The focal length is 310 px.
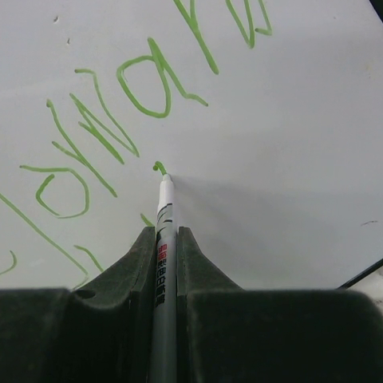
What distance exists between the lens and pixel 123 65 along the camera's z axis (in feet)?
0.527

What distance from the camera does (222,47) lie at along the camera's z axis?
0.530ft

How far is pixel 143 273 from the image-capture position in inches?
3.51

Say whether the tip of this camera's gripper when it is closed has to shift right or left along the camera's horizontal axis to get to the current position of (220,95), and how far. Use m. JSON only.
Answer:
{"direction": "right", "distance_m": 0.026}

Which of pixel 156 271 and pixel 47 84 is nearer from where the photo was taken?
pixel 156 271

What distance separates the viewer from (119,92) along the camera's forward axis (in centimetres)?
16.7

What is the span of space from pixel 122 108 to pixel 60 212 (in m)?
0.079

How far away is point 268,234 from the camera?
225mm

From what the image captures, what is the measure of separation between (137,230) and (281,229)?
0.102 m

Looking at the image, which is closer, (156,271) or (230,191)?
(156,271)

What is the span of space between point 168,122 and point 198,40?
0.147ft

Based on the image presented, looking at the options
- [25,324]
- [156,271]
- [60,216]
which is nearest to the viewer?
[25,324]

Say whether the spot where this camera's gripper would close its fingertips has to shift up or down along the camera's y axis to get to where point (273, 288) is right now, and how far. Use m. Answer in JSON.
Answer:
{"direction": "down", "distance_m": 0.055}

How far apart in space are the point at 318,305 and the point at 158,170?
16.1cm

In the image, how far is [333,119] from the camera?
0.187m

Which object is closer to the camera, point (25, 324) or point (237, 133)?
point (25, 324)

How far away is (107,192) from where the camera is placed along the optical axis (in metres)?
0.194

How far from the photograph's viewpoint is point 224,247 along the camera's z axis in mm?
225

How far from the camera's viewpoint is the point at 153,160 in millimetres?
187

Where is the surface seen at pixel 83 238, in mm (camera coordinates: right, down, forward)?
(-73, 31, 208)

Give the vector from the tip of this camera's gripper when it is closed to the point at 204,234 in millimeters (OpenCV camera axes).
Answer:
(19, 9, 67)

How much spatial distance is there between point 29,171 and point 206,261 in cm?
13.3

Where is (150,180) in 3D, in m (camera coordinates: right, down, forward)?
(-0.025, -0.007, 0.192)

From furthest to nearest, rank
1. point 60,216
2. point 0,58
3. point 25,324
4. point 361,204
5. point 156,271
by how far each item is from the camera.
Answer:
point 361,204
point 60,216
point 0,58
point 156,271
point 25,324

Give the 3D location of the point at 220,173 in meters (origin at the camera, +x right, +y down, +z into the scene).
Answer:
(0.018, -0.011, 0.195)

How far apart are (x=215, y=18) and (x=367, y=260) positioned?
0.639ft

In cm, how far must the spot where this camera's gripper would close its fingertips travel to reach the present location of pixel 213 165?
6.1
